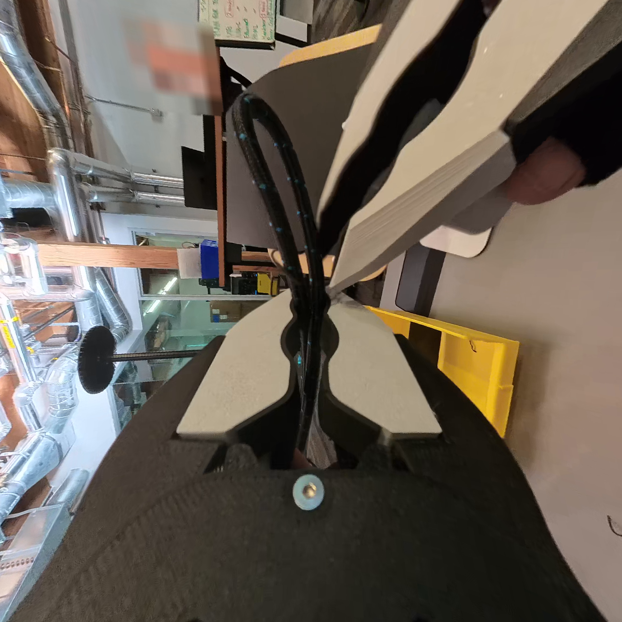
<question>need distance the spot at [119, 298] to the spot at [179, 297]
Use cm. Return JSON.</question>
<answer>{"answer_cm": 72.1}</answer>
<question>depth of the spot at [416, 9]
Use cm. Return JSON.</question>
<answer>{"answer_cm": 8.7}</answer>
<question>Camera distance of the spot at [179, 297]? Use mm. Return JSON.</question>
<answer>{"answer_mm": 3851}</answer>
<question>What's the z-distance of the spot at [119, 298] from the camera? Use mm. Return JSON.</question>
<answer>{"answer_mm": 3418}</answer>
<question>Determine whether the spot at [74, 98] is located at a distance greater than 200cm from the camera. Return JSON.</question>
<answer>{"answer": true}</answer>
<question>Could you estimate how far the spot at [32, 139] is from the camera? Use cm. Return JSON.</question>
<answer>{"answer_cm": 283.2}</answer>
